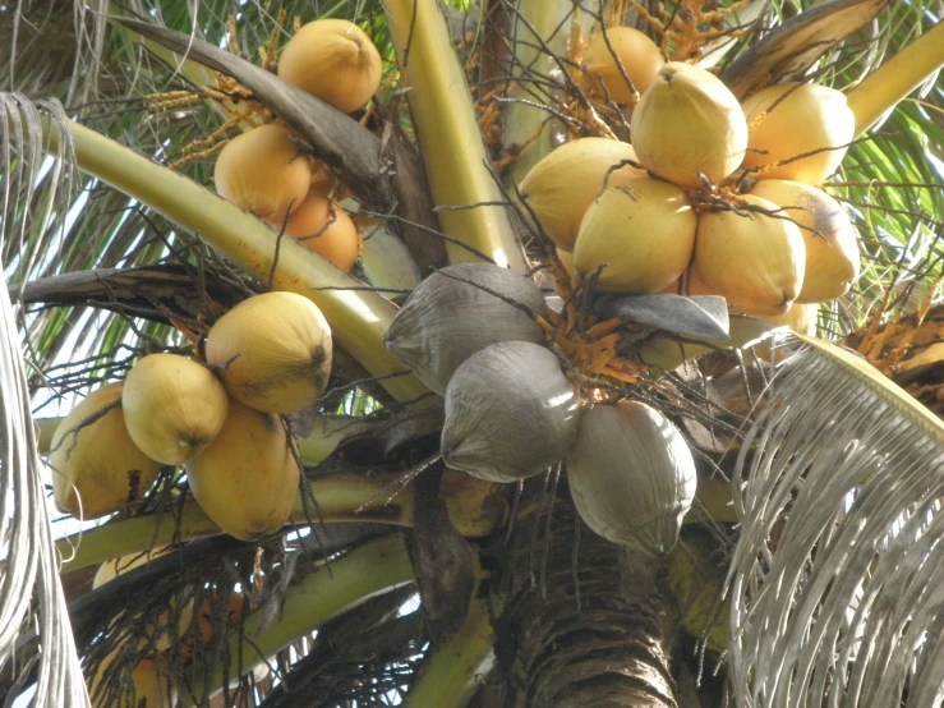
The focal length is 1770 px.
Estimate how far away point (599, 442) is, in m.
2.519
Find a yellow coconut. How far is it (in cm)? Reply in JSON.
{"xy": [247, 474], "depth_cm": 276.6}
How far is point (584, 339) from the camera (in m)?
2.614
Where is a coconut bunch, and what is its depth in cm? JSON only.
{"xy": [703, 192], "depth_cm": 258.7}
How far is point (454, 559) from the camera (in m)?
2.944
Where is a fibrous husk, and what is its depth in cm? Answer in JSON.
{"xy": [461, 318], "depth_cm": 258.8}
